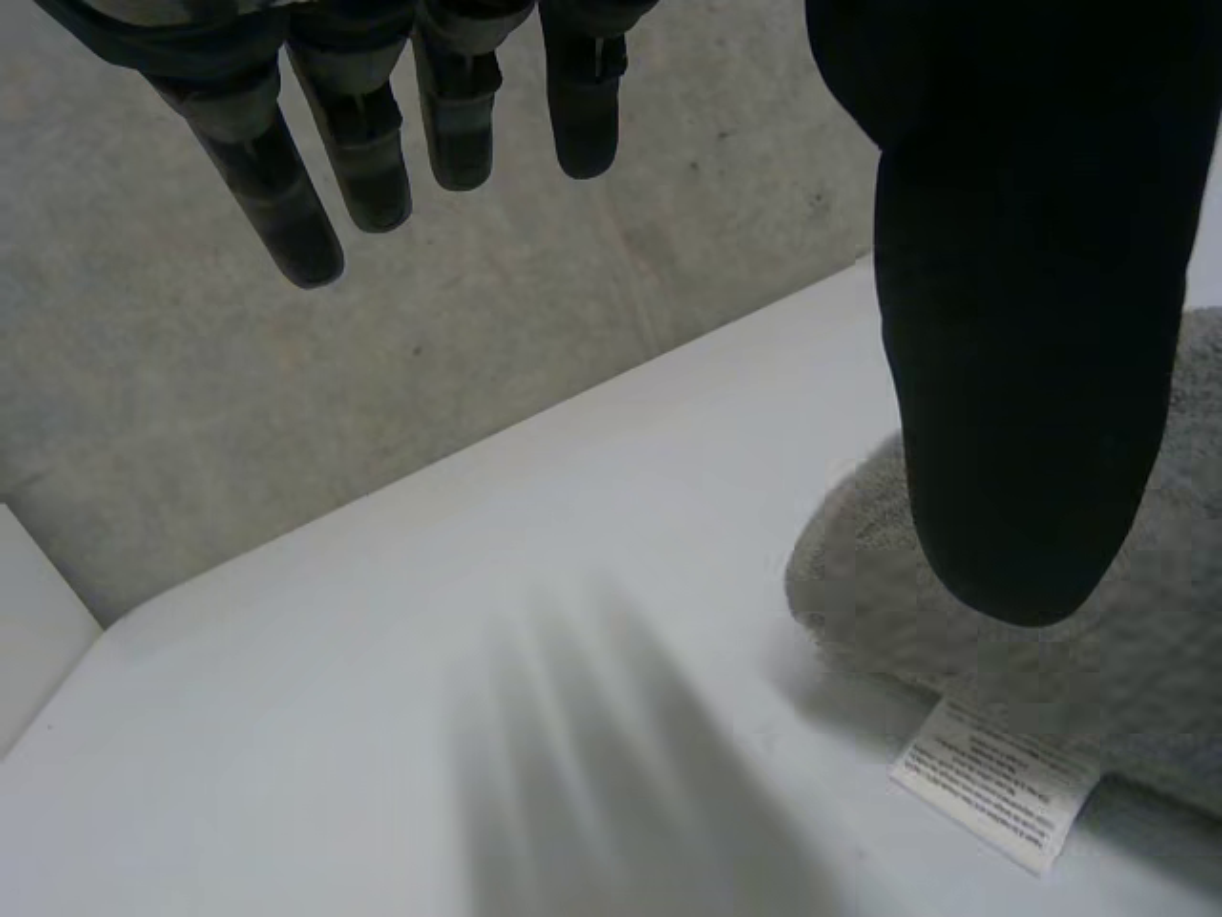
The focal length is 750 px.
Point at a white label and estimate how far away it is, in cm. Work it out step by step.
Pixel: (993, 774)
Edges: (919, 731), (1071, 822)
Size in pixels = sqrt((1071 - 919)^2 + (822 - 731)^2) = 177 px
Physical size: about 4.2 cm
Depth = focal length * physical size / size in pixels = 750 * 4.2 / 177 = 17.8 cm
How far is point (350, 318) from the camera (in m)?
0.661
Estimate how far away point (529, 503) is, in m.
0.506
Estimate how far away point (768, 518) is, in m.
0.356
